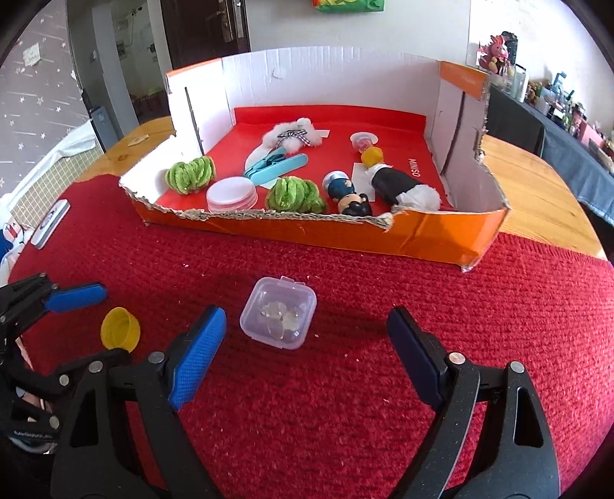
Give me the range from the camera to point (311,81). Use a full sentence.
The depth at point (311,81) is 9.5 inches.
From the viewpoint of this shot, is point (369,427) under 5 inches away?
Yes
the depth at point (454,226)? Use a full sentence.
In this image, the depth of point (454,226) is roughly 3.8 inches.
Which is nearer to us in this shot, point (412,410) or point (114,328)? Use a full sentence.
Measured from the camera, the closer of point (412,410) and point (114,328) is point (412,410).
